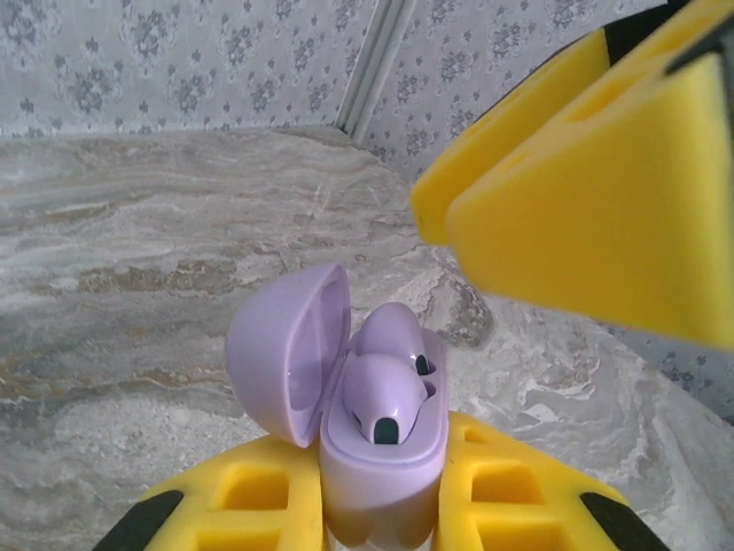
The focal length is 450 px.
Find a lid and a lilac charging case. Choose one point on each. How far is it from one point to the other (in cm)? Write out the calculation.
Lid: pixel (288, 356), depth ≈ 6.4 cm
Lilac charging case: pixel (344, 459), depth ≈ 6.4 cm
Difference across the image ≈ 1.7 cm
Depth difference = 6.4 - 6.4 = 0.0 cm
Straight-line distance = √(difference across the image² + depth difference²) = √(1.7² + 0.0²) = 1.7 cm
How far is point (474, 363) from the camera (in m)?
0.427
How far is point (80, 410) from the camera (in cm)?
25.8
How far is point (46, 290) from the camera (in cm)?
30.8
